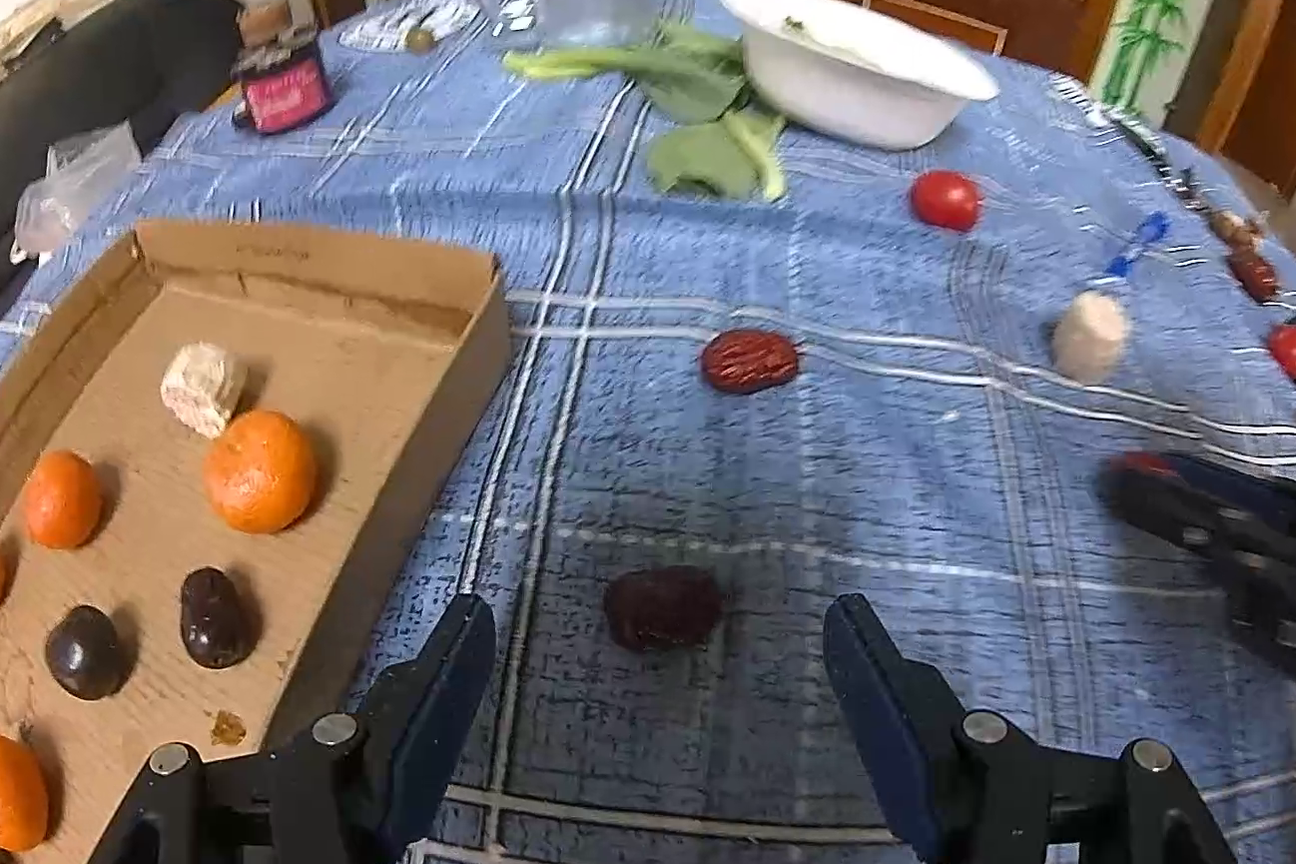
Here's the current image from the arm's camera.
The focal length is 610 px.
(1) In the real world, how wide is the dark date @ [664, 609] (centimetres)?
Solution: 2.0 centimetres
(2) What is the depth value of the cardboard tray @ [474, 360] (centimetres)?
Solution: 15.5 centimetres
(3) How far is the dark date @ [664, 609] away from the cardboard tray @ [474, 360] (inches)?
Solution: 3.1 inches
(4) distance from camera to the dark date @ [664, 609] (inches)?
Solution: 5.3 inches
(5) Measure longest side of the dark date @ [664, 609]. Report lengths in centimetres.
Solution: 2.8 centimetres
